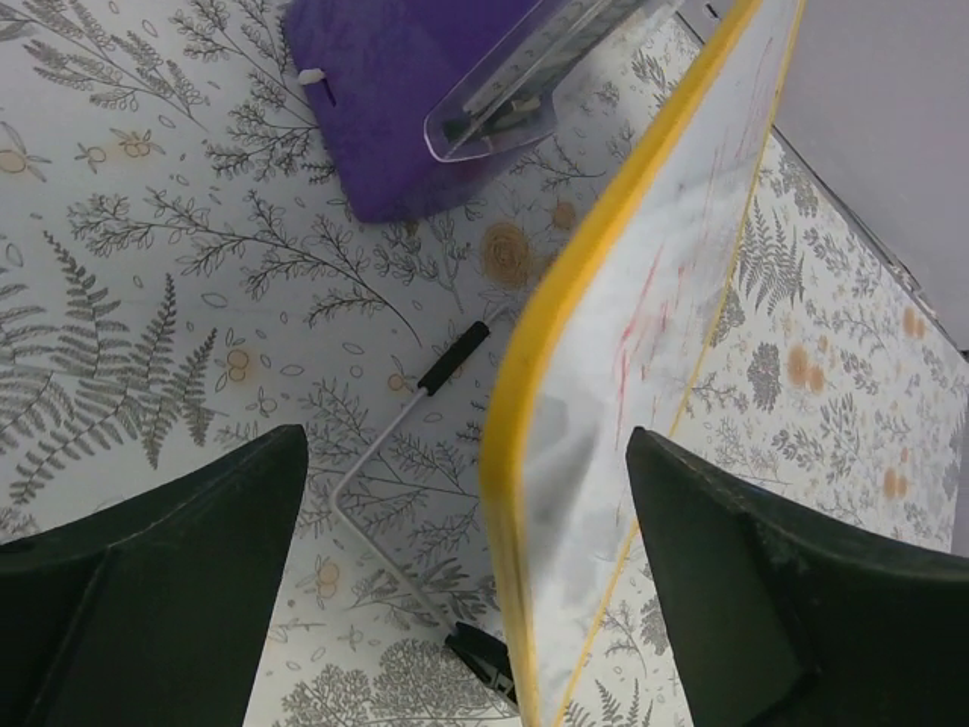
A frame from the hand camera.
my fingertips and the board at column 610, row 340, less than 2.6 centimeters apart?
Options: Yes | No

No

